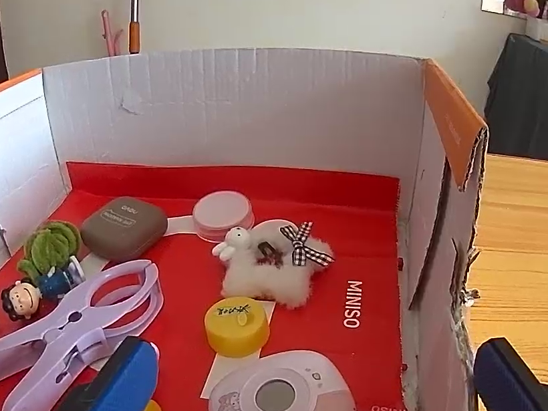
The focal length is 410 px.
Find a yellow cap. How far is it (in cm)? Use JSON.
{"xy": [236, 324], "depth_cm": 18.1}
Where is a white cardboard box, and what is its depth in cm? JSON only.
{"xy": [277, 107], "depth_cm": 25.1}
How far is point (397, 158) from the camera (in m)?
0.253
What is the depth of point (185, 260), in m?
0.238
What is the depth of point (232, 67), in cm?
24.3
